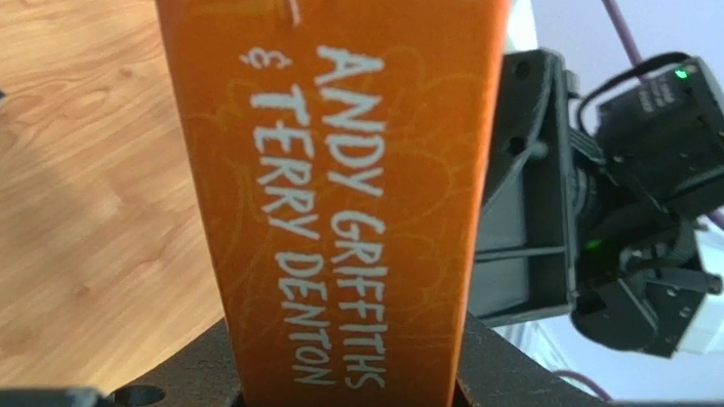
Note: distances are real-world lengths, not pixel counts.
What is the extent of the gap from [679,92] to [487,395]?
0.872 ft

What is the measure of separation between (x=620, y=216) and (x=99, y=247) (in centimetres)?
30.8

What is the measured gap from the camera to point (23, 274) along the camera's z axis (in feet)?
1.225

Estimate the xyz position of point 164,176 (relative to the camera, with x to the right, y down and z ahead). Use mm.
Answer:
(-145, -20, 485)

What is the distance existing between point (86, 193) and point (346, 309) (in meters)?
0.400

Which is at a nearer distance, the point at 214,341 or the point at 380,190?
the point at 380,190

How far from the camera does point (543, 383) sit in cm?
8.2

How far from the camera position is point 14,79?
42.4cm

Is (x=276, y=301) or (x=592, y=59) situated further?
(x=592, y=59)

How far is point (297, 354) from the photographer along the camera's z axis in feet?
0.249

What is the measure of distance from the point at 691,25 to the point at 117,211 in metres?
0.535

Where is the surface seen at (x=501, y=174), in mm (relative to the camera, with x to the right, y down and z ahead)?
(48, -10, 229)

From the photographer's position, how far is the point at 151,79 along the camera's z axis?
516mm

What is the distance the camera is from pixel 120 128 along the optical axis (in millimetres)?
472

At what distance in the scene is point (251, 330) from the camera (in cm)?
7.4

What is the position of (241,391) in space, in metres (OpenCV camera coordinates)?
(-0.015, 0.023, 0.081)

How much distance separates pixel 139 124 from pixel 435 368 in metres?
0.453

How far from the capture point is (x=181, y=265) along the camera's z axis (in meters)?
0.462

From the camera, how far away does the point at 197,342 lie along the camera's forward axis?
0.095m

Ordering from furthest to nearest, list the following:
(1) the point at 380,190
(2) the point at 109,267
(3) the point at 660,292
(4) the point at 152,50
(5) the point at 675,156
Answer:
(4) the point at 152,50 > (2) the point at 109,267 > (3) the point at 660,292 > (5) the point at 675,156 > (1) the point at 380,190

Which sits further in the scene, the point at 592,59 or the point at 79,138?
the point at 592,59

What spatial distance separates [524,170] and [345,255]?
196mm

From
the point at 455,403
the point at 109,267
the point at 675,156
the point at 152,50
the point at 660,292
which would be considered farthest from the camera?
the point at 152,50
